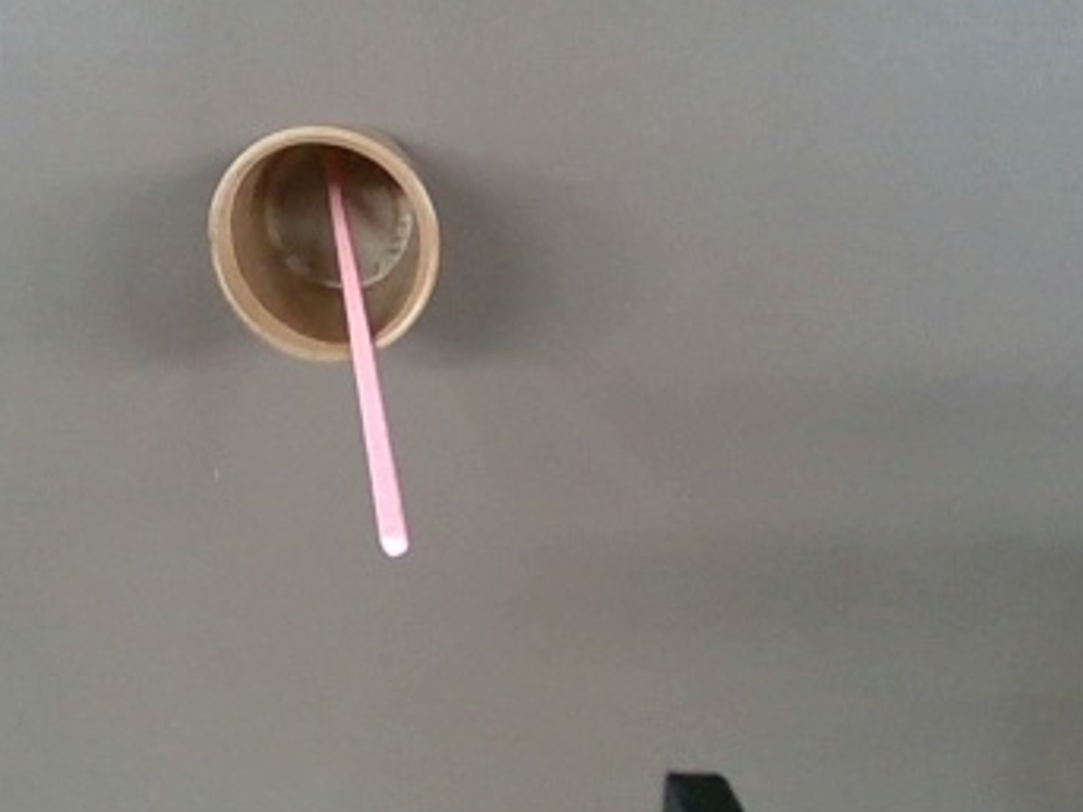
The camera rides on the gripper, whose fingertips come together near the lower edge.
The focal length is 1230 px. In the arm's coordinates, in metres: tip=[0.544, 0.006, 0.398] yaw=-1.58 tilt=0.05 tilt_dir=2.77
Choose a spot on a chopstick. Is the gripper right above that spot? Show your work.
Chopstick: at (367, 406)
Where the gripper would land: (369, 414)
Gap right in the image ≈ -0.001 m
Gap up in the image ≈ 0.002 m
Image right, in the arm's axes = (cos(yaw), sin(yaw)) = (cos(-1.58), sin(-1.58)) = (-0.009, -1.000)
Image up, in the arm's axes = (-sin(yaw), cos(yaw)) = (1.000, -0.009)
Move = gap right × image right + gap up × image up = -0.001 × (-0.009, -1.000) + 0.002 × (1.000, -0.009) = (0.002, 0.001) m
Target = tip + move = (0.544, 0.006) + (0.002, 0.001) = (0.546, 0.007) m
Length of the move = √(0.002² + 0.001²) = 0.002 m
Lined up (within 0.02 m)? 0.002 < 0.02, so yes
